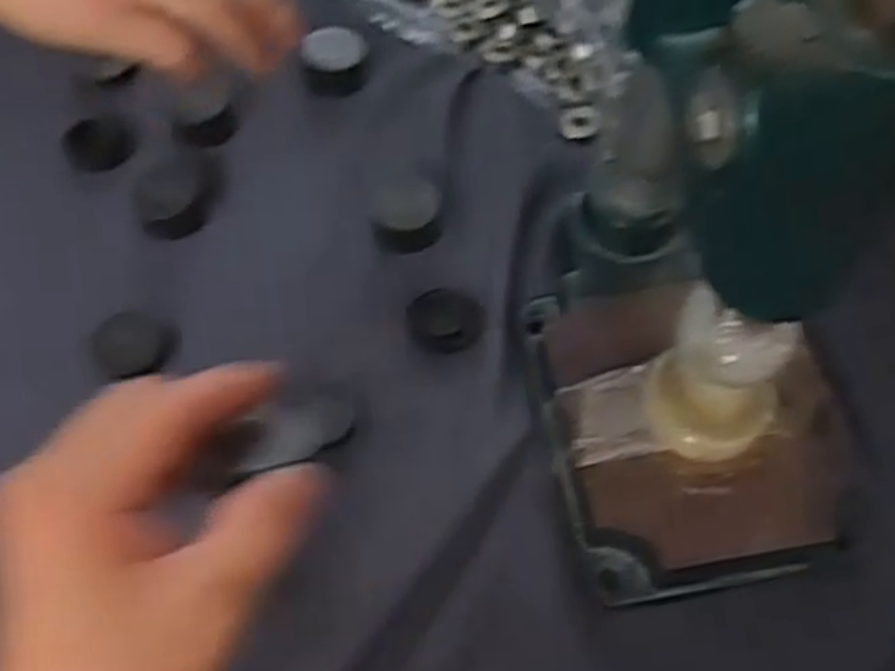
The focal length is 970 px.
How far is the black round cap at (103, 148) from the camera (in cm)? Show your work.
Edges: (61, 144), (135, 144)
Actual size: about 3.8 cm
Size in the image = 135 - 61 = 74 px
Depth = focal length * actual size / size in the image = 970 * 3.8 / 74 = 49.8 cm
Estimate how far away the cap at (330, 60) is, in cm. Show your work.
Edges: (299, 58), (369, 58)
Actual size: about 3.7 cm
Size in the image = 369 - 299 = 70 px
Depth = focal length * actual size / size in the image = 970 * 3.7 / 70 = 51.3 cm
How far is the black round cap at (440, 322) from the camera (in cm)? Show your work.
Edges: (406, 320), (483, 320)
Actual size: about 3.5 cm
Size in the image = 483 - 406 = 77 px
Depth = focal length * actual size / size in the image = 970 * 3.5 / 77 = 44.1 cm
